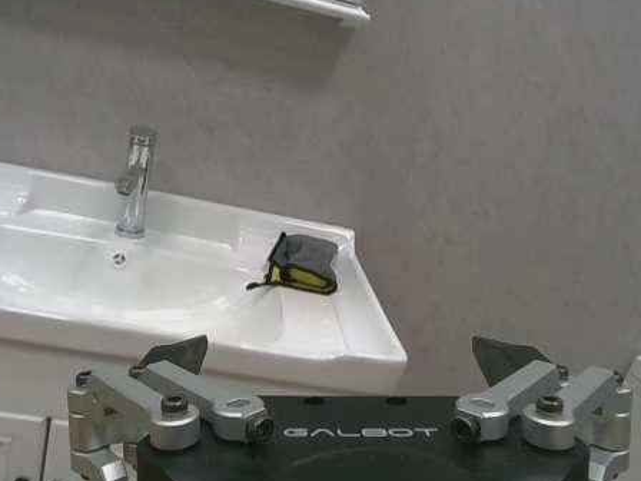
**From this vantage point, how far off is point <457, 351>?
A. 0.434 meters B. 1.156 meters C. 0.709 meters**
B

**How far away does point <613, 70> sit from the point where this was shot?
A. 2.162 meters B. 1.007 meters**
B

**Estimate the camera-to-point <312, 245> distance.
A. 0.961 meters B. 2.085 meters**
A

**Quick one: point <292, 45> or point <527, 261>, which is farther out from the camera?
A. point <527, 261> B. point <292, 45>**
A

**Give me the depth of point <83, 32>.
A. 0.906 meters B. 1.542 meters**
A

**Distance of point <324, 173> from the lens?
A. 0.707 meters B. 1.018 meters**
B

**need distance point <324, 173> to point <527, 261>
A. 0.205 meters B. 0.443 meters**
B

